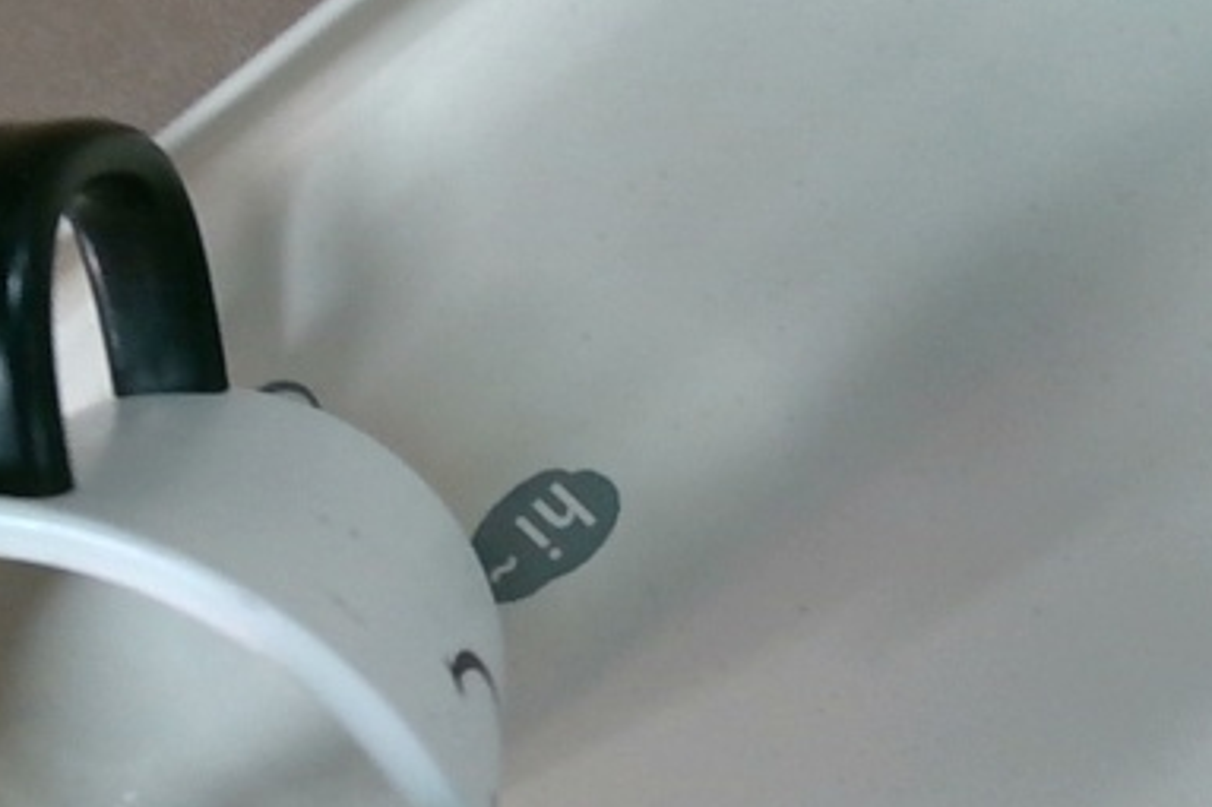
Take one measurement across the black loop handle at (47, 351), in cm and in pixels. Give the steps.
Real size ≈ 3.6 cm
Endpoints: (17, 125), (66, 489)
Size in the image = sqrt((66 - 17)^2 + (489 - 125)^2) = 367 px
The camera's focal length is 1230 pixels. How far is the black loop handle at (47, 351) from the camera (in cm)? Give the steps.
Distance = focal length * real size / size in the image = 1230 * 3.6 / 367 = 12.1 cm
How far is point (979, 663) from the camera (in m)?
0.198
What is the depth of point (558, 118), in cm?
17.9
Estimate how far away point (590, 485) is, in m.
0.191
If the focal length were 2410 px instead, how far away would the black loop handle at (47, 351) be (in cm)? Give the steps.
Distance = focal length * real size / size in the image = 2410 * 3.6 / 367 = 23.6 cm
